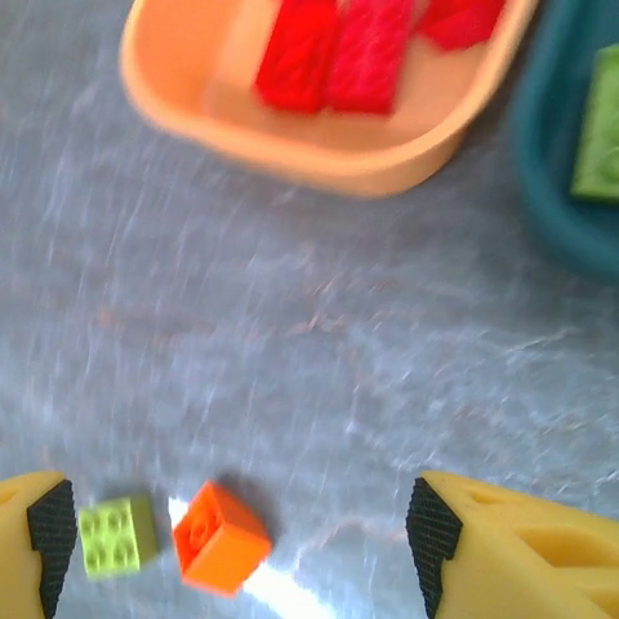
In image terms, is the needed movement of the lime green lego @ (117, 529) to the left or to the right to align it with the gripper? Right
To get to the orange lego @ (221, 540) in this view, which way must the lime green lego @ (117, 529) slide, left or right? Right
